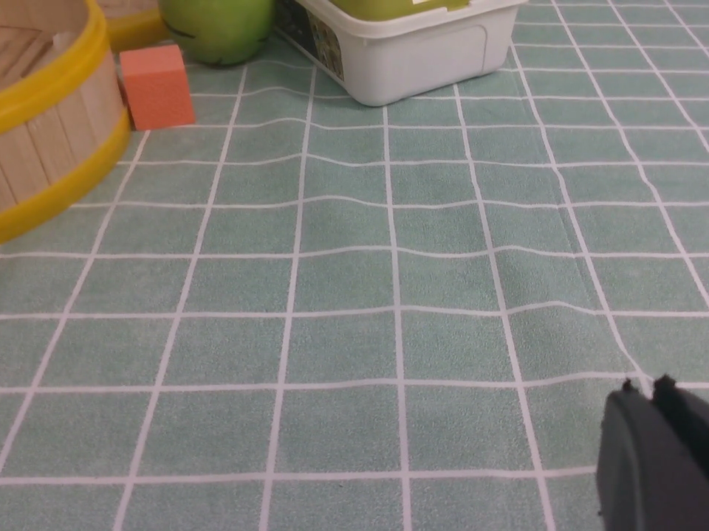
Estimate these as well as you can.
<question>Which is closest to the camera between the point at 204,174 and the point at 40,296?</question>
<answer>The point at 40,296.</answer>
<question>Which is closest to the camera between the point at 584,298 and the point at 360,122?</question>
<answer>The point at 584,298.</answer>
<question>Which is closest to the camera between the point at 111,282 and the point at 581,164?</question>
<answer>The point at 111,282.</answer>
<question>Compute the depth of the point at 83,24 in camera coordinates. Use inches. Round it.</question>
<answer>About 16 inches.</answer>
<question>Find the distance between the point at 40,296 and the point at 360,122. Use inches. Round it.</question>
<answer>About 8 inches.</answer>
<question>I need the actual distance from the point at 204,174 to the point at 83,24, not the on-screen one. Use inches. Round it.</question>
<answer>About 5 inches.</answer>
